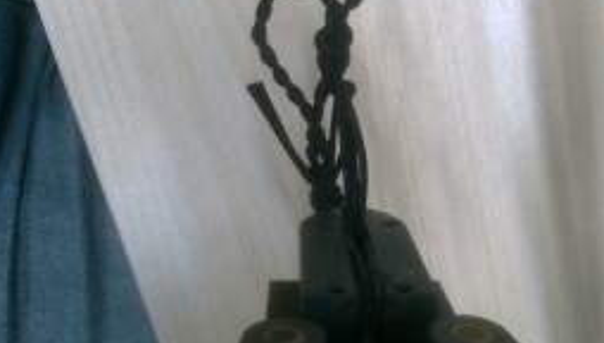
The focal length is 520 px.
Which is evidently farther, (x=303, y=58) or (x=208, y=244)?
(x=208, y=244)

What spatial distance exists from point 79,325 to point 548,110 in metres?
0.181

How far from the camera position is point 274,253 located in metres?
0.149

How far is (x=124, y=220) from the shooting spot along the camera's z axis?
152mm

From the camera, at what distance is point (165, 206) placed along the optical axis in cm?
15.0

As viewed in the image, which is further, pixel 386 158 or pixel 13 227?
pixel 13 227

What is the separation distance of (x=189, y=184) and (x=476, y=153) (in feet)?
0.260

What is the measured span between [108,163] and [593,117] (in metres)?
0.131

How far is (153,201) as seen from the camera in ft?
0.491

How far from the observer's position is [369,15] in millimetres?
133

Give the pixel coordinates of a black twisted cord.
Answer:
(322, 75)

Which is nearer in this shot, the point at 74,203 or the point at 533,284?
the point at 533,284

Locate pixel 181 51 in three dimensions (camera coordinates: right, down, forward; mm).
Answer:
(-32, -32, 141)

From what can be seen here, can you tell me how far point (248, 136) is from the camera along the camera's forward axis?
14.3cm

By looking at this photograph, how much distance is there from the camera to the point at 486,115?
13.5cm

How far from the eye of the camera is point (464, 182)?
13.9cm

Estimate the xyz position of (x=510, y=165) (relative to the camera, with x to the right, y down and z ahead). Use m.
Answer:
(0.055, -0.001, 0.136)
